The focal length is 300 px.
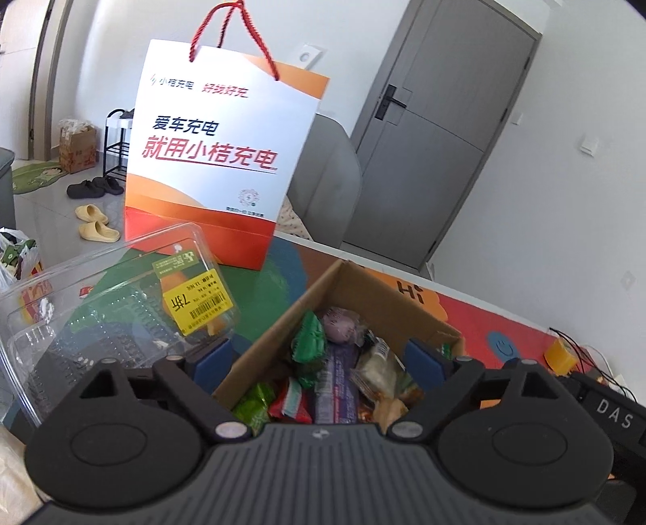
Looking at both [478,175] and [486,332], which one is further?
[478,175]

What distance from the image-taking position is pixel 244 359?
178 millimetres

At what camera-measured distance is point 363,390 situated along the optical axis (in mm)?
260

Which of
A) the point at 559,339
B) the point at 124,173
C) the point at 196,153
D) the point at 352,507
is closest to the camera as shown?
the point at 352,507

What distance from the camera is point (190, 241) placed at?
0.838 ft

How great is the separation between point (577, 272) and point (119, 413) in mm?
1277

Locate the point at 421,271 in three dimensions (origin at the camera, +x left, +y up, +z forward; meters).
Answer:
(-0.749, -0.010, 2.125)

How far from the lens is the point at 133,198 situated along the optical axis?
1.006 feet

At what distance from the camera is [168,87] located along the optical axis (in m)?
0.24

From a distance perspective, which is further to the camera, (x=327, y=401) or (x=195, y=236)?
(x=195, y=236)

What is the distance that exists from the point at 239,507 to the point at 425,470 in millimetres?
35

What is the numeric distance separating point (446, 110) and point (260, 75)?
5.681 ft

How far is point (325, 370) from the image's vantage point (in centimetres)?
26.2

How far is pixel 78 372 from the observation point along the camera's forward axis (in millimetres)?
194

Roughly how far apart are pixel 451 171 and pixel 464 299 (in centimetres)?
151.3

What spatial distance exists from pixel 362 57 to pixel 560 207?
1.33 m

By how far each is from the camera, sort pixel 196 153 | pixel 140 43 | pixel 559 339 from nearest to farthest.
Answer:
pixel 196 153 → pixel 559 339 → pixel 140 43

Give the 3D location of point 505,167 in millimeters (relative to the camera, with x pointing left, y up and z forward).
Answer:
(-1097, 608, 1448)

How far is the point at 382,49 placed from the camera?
1.38 metres

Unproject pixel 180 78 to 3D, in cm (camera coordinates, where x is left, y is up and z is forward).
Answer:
(14.2, 19.6, 23.7)

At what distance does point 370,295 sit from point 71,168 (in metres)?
2.46

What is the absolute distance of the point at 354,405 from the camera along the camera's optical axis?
0.789 feet

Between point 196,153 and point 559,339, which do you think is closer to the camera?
point 196,153
